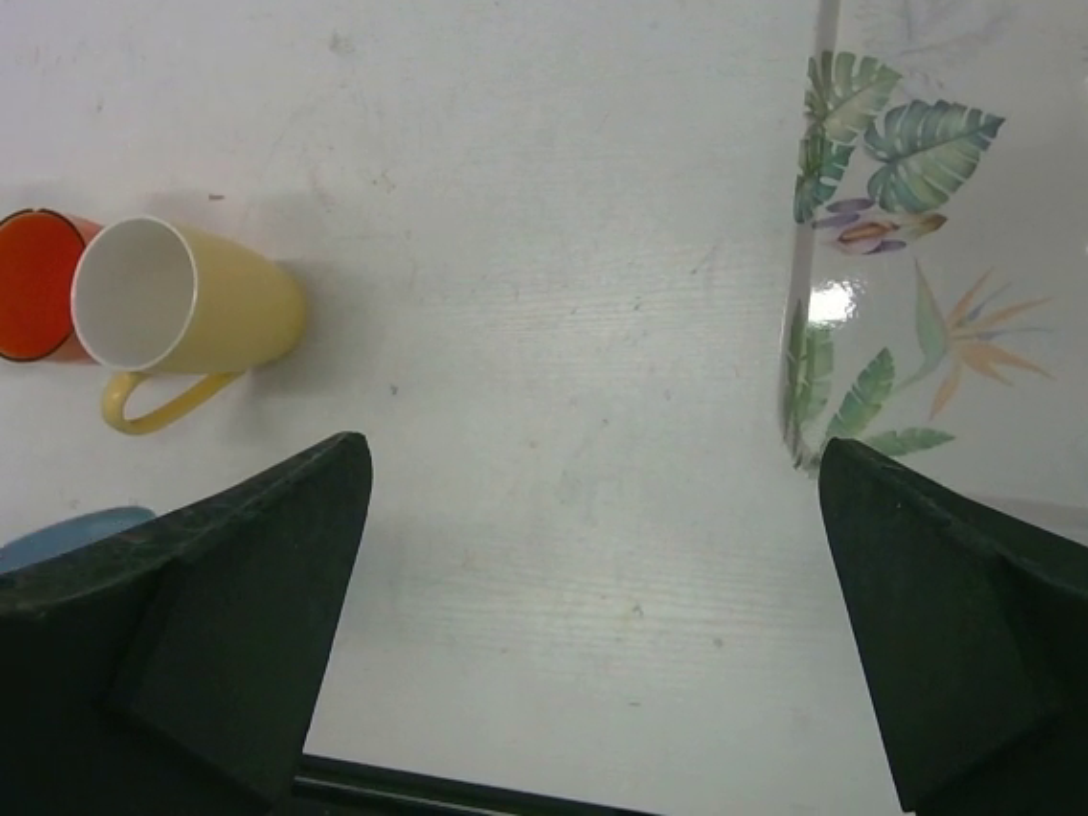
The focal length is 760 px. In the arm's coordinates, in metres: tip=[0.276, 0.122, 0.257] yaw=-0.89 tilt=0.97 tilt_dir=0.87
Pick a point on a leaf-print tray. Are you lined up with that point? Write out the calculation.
Leaf-print tray: at (901, 146)
Where the gripper would land, going straight down: (732, 424)
Error right in the image ≈ 0.087 m
Error up in the image ≈ 0.139 m
Image right, in the arm's axes = (cos(yaw), sin(yaw)) = (cos(-0.89), sin(-0.89)) = (0.629, -0.777)
Image up, in the arm's axes = (-sin(yaw), cos(yaw)) = (0.777, 0.629)
Move = error right · image right + error up · image up = 0.087 · (0.629, -0.777) + 0.139 · (0.777, 0.629) = (0.163, 0.020) m
New position = tip + move = (0.276, 0.122) + (0.163, 0.020) = (0.439, 0.142) m
Length of the move = √(0.163² + 0.020²) = 0.164 m
Lined up (within 0.02 m)? 0.164 ≥ 0.02, so no
